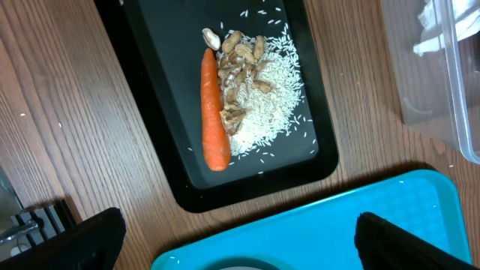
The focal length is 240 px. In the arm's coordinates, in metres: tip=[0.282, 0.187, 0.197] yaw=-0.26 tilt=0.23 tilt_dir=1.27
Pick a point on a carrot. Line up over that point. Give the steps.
Carrot: at (215, 142)
Spot straight below the gripper: (238, 130)
Offset right in the picture ≈ -0.025 m
Offset up in the picture ≈ -0.014 m
Picture right, in the arm's axes = (cos(yaw), sin(yaw)) = (cos(-0.26), sin(-0.26)) = (0.966, -0.257)
Picture up, in the arm's axes = (-sin(yaw), cos(yaw)) = (0.257, 0.966)
Move = offset right · picture right + offset up · picture up = -0.025 · (0.966, -0.257) + (-0.014) · (0.257, 0.966) = (-0.028, -0.007) m
New position = tip + move = (0.282, 0.187) + (-0.028, -0.007) = (0.254, 0.180) m
Distance to move = √((-0.028)² + (-0.007)²) = 0.029 m
Lined up before moving (within 0.02 m)? 0.029 ≥ 0.02, so no
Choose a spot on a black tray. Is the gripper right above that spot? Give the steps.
Black tray: at (154, 31)
Spot straight below the gripper: (238, 130)
Offset right in the picture ≈ -0.094 m
Offset up in the picture ≈ 0.106 m
Picture right, in the arm's axes = (cos(yaw), sin(yaw)) = (cos(-0.26), sin(-0.26)) = (0.966, -0.257)
Picture up, in the arm's axes = (-sin(yaw), cos(yaw)) = (0.257, 0.966)
Move = offset right · picture right + offset up · picture up = -0.094 · (0.966, -0.257) + 0.106 · (0.257, 0.966) = (-0.064, 0.127) m
New position = tip + move = (0.282, 0.187) + (-0.064, 0.127) = (0.218, 0.314) m
Distance to move = √((-0.064)² + 0.127²) = 0.142 m
Lined up (within 0.02 m)? 0.142 ≥ 0.02, so no
